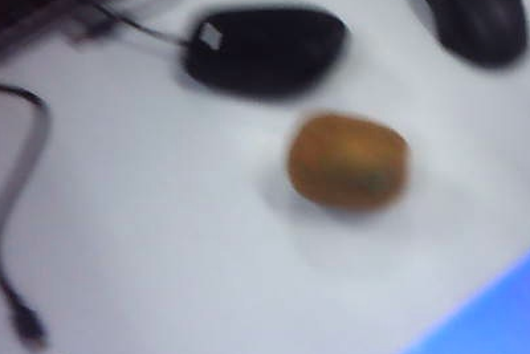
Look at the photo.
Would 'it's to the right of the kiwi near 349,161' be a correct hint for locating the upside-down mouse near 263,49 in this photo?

No

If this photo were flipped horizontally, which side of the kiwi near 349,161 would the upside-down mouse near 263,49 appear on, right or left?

Right

